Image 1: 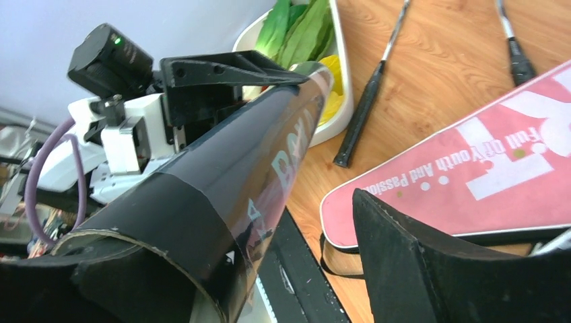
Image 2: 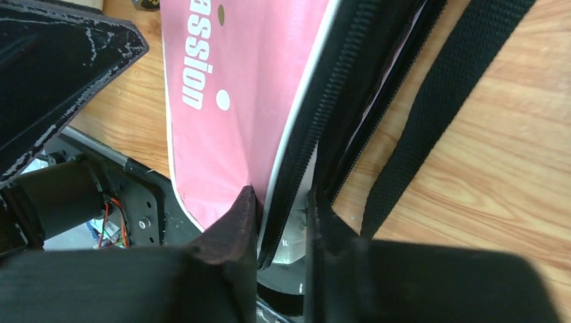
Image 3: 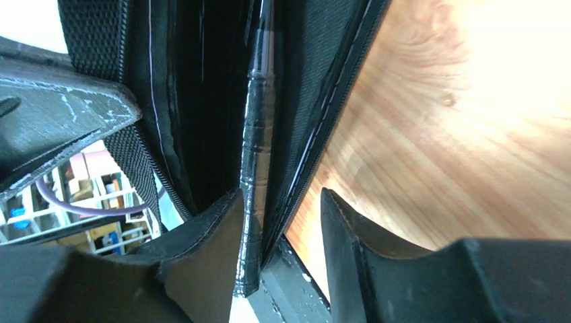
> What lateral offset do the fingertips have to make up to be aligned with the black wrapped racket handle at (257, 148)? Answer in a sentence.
Compared with the fingertips, the black wrapped racket handle at (257, 148) sits off to the side by 0.7 centimeters to the left.
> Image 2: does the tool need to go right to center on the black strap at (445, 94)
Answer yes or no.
yes
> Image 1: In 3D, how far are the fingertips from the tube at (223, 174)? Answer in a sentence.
The tube at (223, 174) is located 4.0 centimeters from the end effector's fingertips.
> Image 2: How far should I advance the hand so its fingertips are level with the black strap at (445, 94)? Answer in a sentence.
The black strap at (445, 94) lies ahead of the gripper tips, along the gripper axis, by 1.6 centimeters.
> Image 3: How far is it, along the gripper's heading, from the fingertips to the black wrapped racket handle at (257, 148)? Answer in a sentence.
The approach-axis offset between the TCP and the black wrapped racket handle at (257, 148) is 1.8 centimeters.
